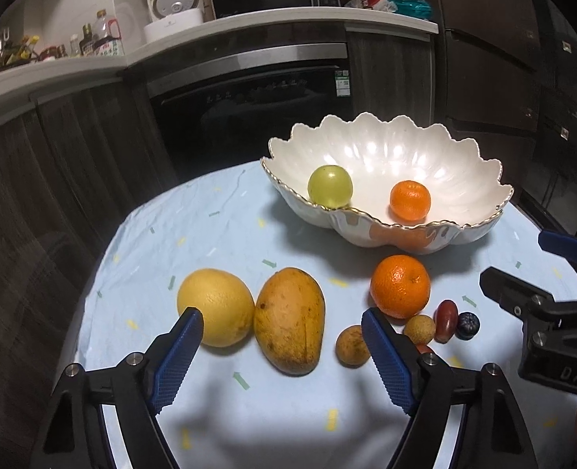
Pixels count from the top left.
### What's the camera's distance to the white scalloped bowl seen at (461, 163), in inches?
~10.1 in.

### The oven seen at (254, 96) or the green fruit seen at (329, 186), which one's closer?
The green fruit.

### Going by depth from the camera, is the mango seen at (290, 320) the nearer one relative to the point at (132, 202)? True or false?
True.

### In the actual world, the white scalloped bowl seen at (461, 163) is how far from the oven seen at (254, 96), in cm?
~56.2 cm.

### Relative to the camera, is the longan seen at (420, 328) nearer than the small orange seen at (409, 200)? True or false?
True.

